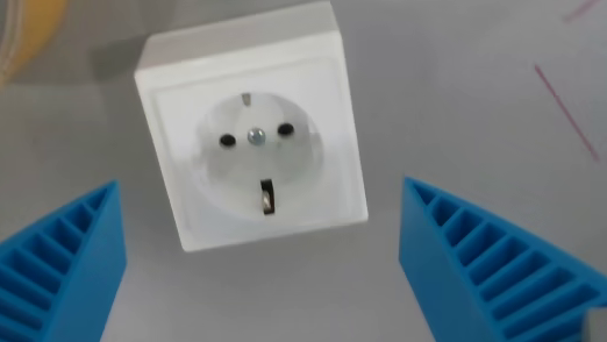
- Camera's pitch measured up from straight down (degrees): 23
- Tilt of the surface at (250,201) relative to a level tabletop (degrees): 63
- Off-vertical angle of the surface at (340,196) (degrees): 77
